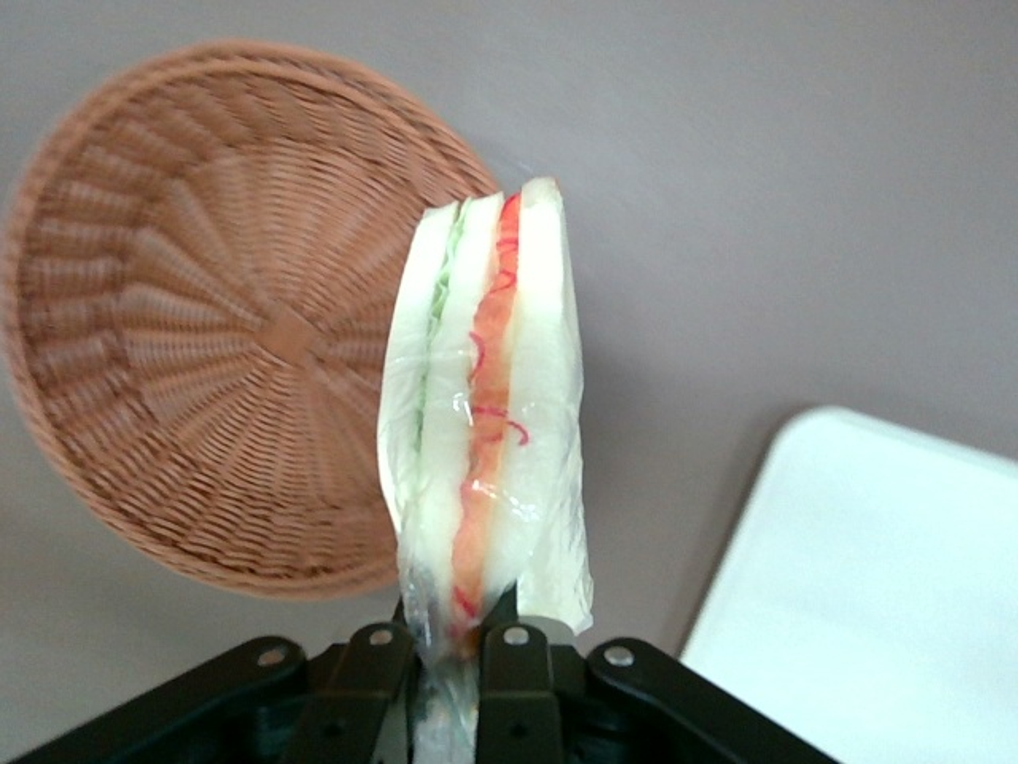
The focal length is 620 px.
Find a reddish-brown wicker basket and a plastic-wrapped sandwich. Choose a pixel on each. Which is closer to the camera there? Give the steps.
Reddish-brown wicker basket: pixel (207, 319), depth ~ 36.2 cm
Plastic-wrapped sandwich: pixel (485, 424), depth ~ 14.3 cm
Depths: 14.3 < 36.2
Closer: plastic-wrapped sandwich
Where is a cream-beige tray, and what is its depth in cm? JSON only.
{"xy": [891, 607], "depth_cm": 39.6}
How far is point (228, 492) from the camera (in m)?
0.387
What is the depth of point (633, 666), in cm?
10.6
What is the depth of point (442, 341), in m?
0.158
